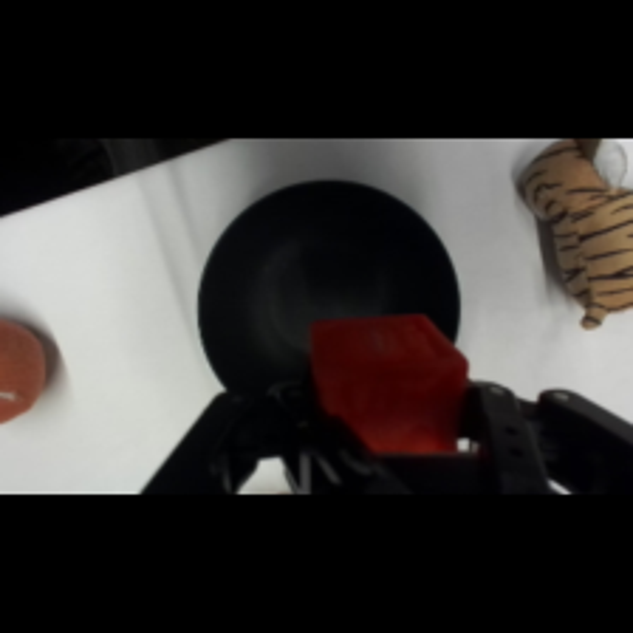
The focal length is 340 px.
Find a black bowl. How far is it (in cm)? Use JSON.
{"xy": [300, 255], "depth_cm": 28.1}
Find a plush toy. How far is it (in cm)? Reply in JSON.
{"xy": [24, 368], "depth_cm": 26.7}
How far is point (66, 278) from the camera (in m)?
0.293
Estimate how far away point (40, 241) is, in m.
0.288
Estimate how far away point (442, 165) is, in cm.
26.7
